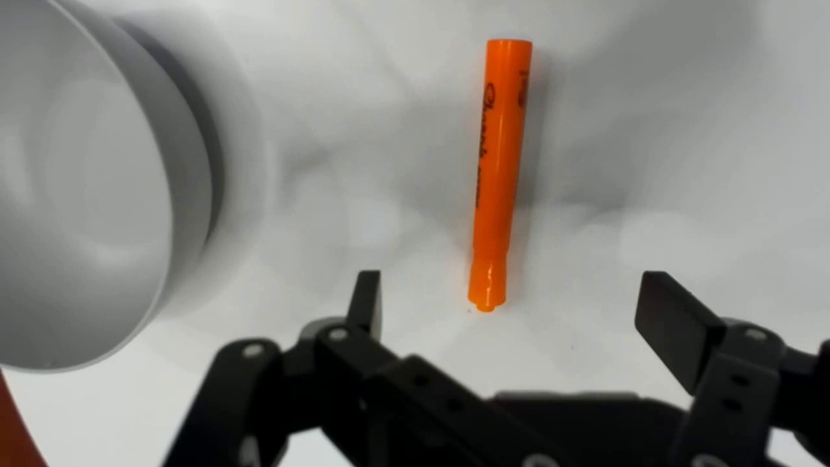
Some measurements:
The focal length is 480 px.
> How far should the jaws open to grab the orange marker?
0.02 meters.
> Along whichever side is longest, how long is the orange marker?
0.12 meters.
